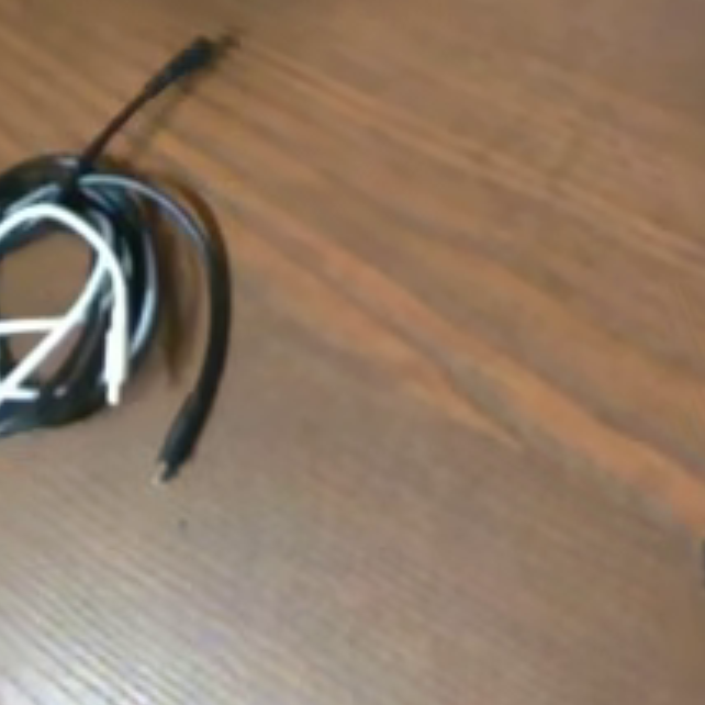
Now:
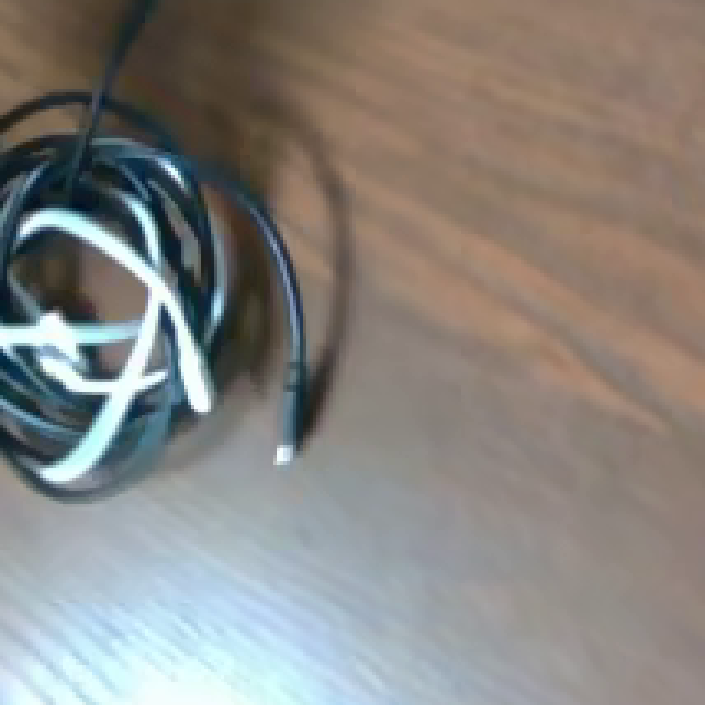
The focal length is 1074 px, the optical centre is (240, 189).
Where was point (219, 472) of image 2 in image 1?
[111, 465]
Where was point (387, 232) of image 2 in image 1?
[283, 254]
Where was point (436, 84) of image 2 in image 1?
[340, 125]
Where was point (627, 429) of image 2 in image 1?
[483, 446]
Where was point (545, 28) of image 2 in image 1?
[441, 83]
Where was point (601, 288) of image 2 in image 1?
[470, 318]
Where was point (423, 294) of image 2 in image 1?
[312, 314]
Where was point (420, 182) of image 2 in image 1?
[318, 213]
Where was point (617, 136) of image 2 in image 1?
[496, 184]
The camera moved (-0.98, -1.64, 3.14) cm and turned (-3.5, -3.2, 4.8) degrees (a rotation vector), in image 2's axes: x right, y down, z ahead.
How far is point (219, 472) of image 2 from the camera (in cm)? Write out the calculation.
Same point in image 1: (111, 465)
Lens distortion: small
Without the rotation = (111, 465) rotated by (3.5, 3.2, -4.8) degrees = (193, 402)
Disparity in y = 402 − 472 = -70 px
Pixels from centre = 402 − 189 = 213 px
Depth = (focal length × move down − pixels from centre × move ahead) ÷ disparity = (1074 × (-1.64) − 213 × 3.14) ÷ (-70) = (-1761.36 − 668.82) ÷ (-70) = -2430.18 ÷ (-70) = 34.7 cm
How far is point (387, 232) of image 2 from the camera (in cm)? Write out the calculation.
Same point in image 1: (283, 254)
Lens distortion: small
Without the rotation = (283, 254) rotated by (3.5, 3.2, -4.8) degrees = (346, 182)
Disparity in y = 182 − 232 = -50 px
Pixels from centre = 182 − 189 = -7 px
Depth = (focal length × move down − pixels from centre × move ahead) ÷ disparity = (1074 × (-1.64) − (-7) × 3.14) ÷ (-50) = (-1761.36 − (-21.98)) ÷ (-50) = -1739.38 ÷ (-50) = 34.8 cm
